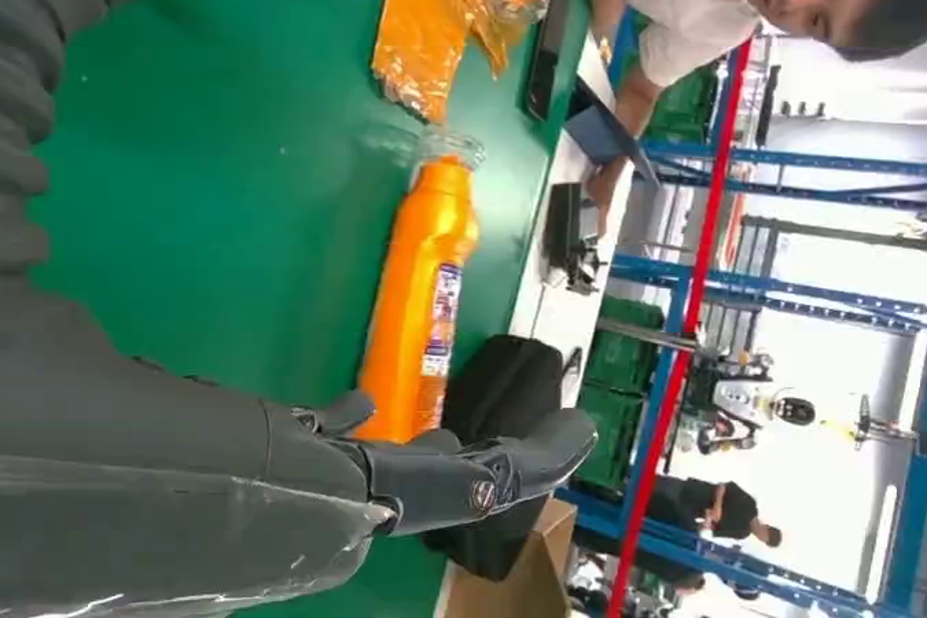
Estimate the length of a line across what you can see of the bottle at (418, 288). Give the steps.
Actual size ≈ 6.9 cm
Edge pixels: (381, 281), (458, 297)
Size in the image = √((458 - 381)² + (297 - 281)²) = 79 px
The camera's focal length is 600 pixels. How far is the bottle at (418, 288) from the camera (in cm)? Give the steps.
Distance = focal length · actual size / size in the image = 600 · 6.9 / 79 = 52.4 cm
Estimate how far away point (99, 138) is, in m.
0.299
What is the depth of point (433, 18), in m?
0.531
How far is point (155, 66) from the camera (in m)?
0.319
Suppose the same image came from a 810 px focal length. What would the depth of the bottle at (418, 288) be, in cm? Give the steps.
Distance = focal length · actual size / size in the image = 810 · 6.9 / 79 = 70.7 cm
